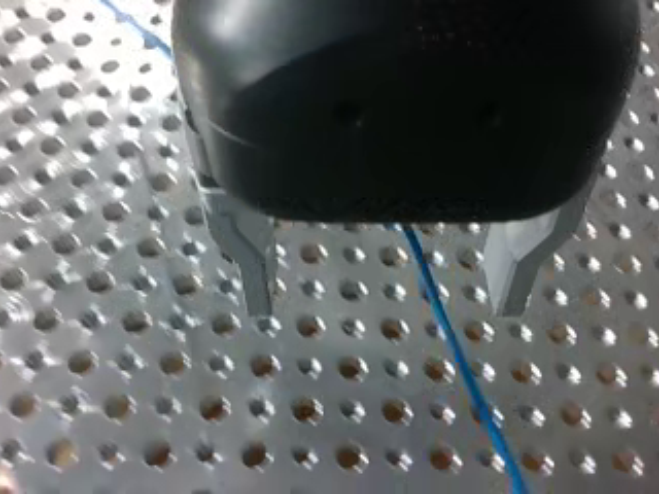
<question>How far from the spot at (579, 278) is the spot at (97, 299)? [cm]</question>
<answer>16.9 centimeters.</answer>
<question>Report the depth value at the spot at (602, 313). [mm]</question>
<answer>218 millimeters.</answer>
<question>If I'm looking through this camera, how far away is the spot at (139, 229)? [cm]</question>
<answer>22.7 centimeters.</answer>
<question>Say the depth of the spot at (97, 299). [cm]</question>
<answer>21.3 centimeters.</answer>
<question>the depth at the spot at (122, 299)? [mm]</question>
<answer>213 millimeters.</answer>
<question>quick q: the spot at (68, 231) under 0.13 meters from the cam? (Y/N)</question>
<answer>N.</answer>
